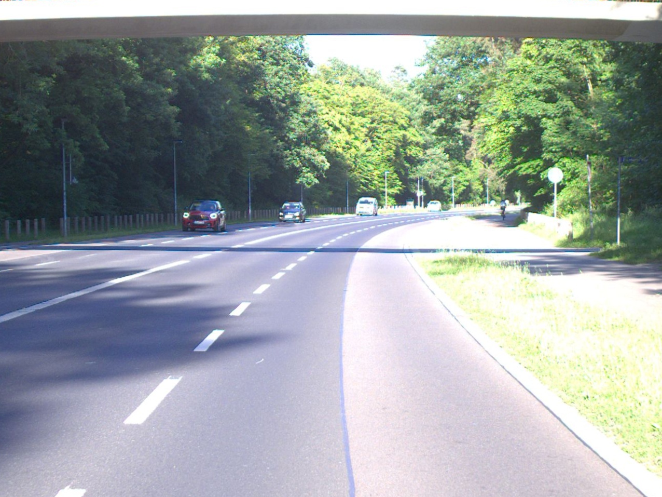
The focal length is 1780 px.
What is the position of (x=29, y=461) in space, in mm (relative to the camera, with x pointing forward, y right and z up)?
(10598, -1793, -1258)

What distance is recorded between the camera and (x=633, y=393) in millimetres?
13978

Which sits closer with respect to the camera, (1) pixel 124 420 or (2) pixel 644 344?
(1) pixel 124 420

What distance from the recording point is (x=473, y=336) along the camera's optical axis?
2089 centimetres

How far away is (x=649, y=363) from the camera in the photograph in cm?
1583

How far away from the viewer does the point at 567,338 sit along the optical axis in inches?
763

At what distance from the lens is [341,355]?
17.8 metres

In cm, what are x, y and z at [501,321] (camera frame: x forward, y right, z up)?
(2298, 220, -93)

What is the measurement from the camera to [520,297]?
90.2ft

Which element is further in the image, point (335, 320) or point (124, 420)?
point (335, 320)

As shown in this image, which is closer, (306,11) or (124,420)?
(124,420)

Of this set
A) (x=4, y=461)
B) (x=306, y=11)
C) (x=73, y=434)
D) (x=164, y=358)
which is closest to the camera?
(x=4, y=461)

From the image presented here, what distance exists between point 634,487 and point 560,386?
534 cm

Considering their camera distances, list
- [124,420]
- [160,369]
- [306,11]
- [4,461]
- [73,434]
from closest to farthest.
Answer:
1. [4,461]
2. [73,434]
3. [124,420]
4. [160,369]
5. [306,11]

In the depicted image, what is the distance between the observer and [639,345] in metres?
17.2

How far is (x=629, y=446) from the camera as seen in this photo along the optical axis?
455 inches

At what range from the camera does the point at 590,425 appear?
12.6 metres

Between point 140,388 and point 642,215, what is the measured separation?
55232 mm

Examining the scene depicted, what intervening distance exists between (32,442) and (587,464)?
11.5 feet

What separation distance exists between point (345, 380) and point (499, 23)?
25.2 metres

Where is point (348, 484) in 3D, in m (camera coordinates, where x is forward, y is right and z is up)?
(9.75, 0.10, -1.29)

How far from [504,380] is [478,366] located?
4.30 feet

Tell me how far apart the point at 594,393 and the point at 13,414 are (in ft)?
15.5
